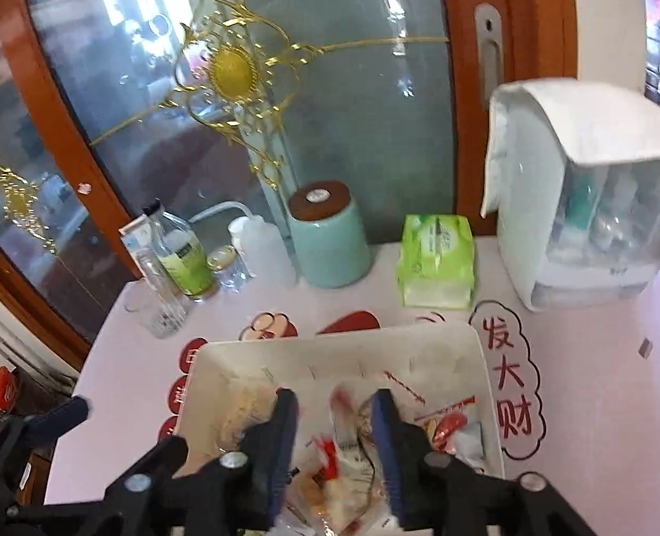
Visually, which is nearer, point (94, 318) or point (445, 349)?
point (445, 349)

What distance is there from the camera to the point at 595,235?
29.9 centimetres

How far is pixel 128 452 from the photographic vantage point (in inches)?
13.93

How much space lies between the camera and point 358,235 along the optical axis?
45.7cm

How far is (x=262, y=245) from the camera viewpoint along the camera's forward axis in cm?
46.0

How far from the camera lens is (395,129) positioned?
447 millimetres

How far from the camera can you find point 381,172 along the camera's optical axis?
1.646 feet

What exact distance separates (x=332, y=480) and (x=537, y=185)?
14.46 inches

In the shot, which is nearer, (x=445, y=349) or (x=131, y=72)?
(x=445, y=349)

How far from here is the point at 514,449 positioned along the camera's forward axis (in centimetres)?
26.9

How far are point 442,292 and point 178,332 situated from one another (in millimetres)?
430

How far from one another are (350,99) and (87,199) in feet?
1.699

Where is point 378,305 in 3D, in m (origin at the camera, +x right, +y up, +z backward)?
(0.069, -0.053, -0.456)

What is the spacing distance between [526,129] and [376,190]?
28.0 centimetres

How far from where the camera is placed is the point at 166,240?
47.8cm

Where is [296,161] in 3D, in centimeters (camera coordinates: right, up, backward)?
(-5.3, 17.1, -49.2)

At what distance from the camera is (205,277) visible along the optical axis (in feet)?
1.720

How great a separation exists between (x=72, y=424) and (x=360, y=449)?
0.839 feet

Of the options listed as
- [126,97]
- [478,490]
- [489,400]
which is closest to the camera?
[478,490]

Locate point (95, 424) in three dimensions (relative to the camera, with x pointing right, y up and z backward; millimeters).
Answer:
(-411, -252, -398)

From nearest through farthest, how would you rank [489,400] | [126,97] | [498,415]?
[489,400] < [498,415] < [126,97]

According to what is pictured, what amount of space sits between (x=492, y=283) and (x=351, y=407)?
0.278 metres
